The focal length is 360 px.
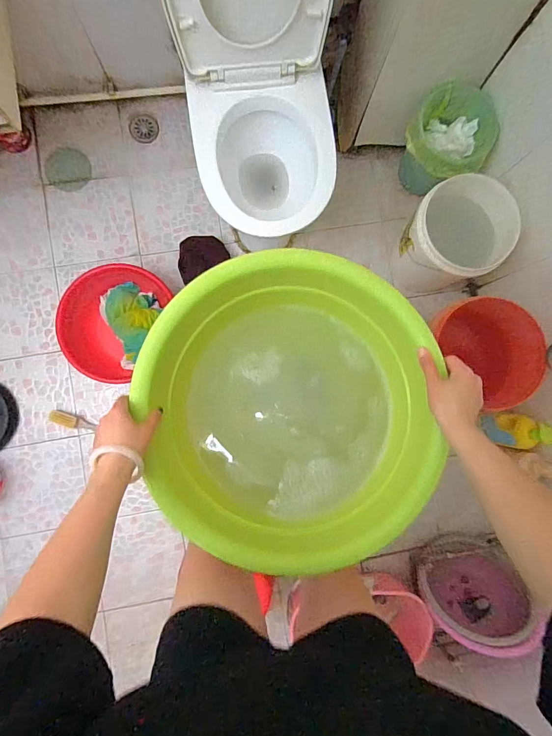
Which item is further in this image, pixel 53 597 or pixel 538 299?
pixel 538 299

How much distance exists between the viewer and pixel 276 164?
39.92 inches

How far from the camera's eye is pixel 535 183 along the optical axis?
1.002 m

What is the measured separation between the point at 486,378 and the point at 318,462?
2.826ft

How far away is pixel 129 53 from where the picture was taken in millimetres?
1134

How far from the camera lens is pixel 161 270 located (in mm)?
1241

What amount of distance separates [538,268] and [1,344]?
1.739m

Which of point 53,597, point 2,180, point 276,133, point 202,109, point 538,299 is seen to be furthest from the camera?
point 2,180

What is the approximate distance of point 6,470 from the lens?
1.179 metres

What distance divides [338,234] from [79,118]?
98.6 centimetres

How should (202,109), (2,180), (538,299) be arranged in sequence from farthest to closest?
(2,180) → (538,299) → (202,109)

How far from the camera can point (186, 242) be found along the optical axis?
1.175 meters

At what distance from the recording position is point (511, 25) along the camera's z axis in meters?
0.911

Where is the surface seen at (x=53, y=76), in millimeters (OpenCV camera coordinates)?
(-683, -896, 1096)

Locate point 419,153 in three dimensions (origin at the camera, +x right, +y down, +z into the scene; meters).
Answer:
(0.438, -0.657, 1.090)

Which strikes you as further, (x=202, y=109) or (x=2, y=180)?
(x=2, y=180)

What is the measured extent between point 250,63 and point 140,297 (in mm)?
724

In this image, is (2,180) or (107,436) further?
(2,180)

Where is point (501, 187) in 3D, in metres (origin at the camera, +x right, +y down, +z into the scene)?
(0.657, -0.526, 1.040)

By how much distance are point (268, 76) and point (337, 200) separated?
1.550 ft

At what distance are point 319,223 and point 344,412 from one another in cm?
86.7

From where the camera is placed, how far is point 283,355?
2.242 ft

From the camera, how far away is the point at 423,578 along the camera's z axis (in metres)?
1.147
